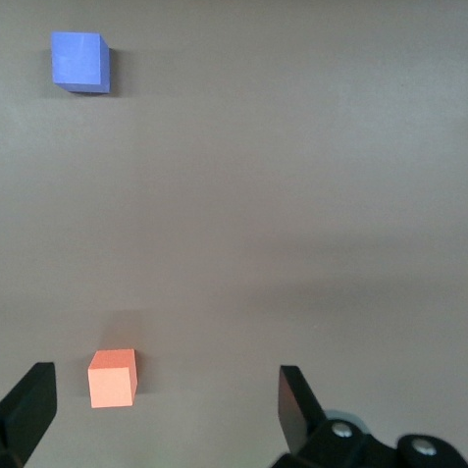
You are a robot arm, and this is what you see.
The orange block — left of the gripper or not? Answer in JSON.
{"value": true}

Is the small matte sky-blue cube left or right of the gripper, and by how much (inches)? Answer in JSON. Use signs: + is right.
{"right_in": -5}

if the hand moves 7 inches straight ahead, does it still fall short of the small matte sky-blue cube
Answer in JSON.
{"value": true}

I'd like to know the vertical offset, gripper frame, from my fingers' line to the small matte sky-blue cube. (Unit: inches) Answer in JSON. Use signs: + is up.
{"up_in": 9}

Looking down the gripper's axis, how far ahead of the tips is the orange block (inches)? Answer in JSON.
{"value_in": 15}

